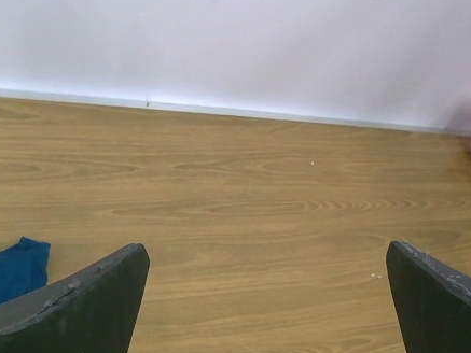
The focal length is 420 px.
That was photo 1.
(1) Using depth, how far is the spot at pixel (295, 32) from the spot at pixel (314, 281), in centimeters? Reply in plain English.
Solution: Around 36.2 centimeters.
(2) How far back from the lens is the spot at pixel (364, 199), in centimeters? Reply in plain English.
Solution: Somewhere near 66.5 centimeters.
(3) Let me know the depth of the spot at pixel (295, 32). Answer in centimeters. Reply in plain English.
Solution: About 62.7 centimeters from the camera.
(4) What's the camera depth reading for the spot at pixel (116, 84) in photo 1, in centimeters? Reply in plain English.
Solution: 65.2 centimeters or so.
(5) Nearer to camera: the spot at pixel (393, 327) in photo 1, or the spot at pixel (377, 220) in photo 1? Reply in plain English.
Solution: The nearer one is the spot at pixel (393, 327) in photo 1.
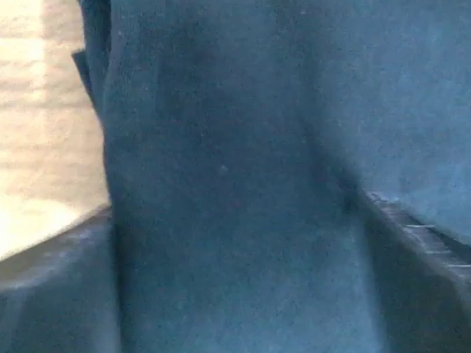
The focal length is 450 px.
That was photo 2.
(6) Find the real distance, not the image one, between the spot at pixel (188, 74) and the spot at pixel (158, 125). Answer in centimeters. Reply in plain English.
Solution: About 1.6 centimeters.
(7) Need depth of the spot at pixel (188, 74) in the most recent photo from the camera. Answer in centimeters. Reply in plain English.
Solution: About 12.3 centimeters from the camera.
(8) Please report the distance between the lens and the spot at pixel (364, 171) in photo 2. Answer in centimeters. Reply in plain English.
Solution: Around 14.3 centimeters.
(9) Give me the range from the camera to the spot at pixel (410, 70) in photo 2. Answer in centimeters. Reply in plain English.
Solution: It's 14.3 centimeters away.
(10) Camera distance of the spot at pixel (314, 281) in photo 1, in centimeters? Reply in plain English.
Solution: 54.7 centimeters from the camera.
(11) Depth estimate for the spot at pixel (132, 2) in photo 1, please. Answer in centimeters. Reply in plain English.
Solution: Roughly 55.6 centimeters.
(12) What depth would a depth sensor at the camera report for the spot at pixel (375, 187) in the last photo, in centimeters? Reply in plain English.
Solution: I'd say 14.7 centimeters.
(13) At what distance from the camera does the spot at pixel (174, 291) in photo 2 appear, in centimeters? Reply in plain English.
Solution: 13.1 centimeters or so.
